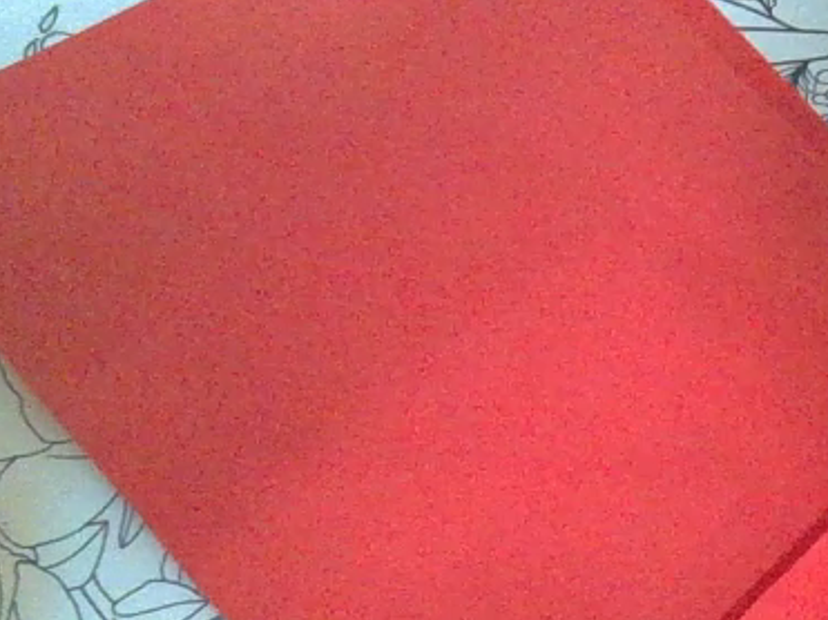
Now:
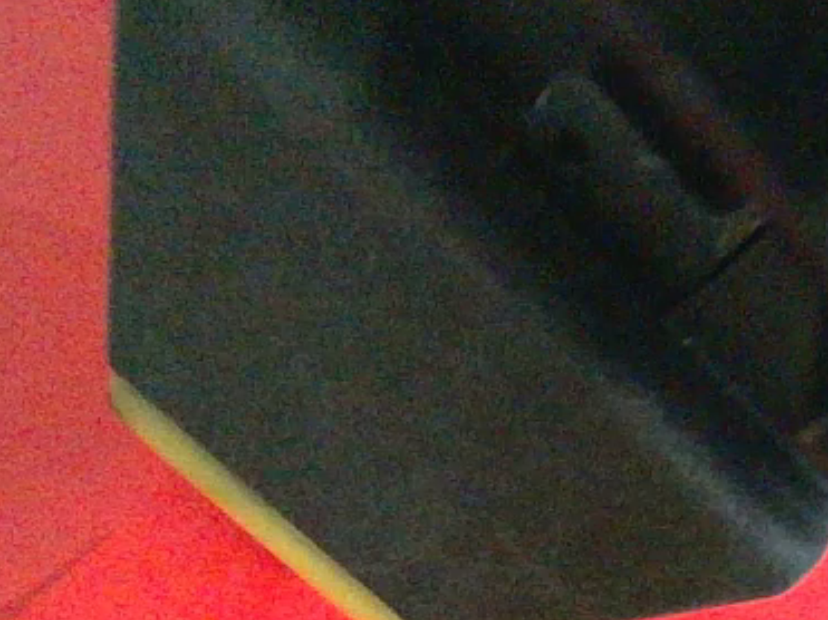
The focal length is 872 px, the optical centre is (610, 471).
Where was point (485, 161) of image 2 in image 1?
out of view
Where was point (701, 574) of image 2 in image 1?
moved
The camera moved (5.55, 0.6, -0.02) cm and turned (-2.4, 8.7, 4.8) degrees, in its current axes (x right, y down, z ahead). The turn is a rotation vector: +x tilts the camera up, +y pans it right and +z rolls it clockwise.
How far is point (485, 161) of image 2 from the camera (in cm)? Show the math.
In image 1: out of view, so can't triangulate
Depth by eye ≈ 5.5 cm
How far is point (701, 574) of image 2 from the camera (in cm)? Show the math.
In image 1: it moved, so can't triangulate
Depth by eye ≈ 6.2 cm
